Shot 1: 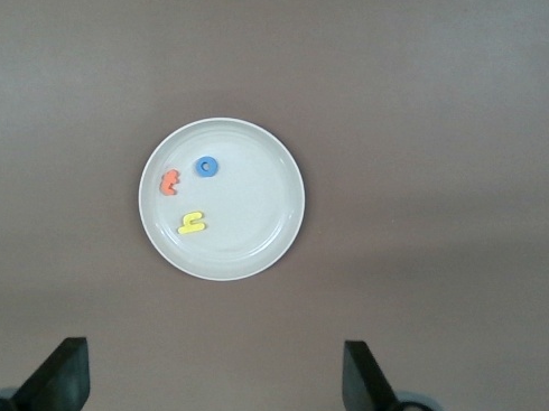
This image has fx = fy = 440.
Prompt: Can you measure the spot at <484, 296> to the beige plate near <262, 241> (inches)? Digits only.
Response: 12

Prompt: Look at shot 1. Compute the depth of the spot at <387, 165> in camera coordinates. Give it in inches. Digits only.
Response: 21

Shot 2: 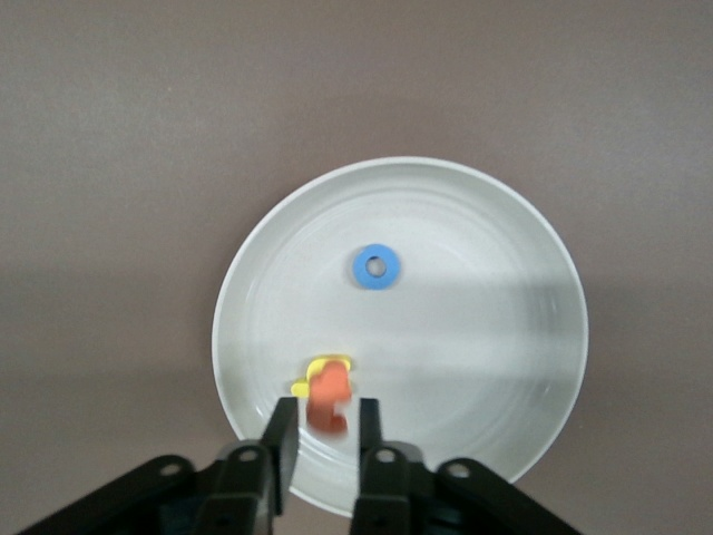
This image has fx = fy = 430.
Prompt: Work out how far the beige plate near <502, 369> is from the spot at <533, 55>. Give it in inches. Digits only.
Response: 7

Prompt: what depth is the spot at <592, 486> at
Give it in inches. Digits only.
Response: 11

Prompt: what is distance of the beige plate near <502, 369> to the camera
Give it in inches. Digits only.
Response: 10

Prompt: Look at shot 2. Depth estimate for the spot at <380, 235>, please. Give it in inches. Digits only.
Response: 9

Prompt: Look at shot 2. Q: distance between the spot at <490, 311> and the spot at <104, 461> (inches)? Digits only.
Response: 10

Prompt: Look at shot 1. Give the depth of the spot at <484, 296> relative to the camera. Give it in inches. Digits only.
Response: 23

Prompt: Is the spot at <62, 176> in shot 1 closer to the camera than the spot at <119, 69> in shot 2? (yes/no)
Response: No.

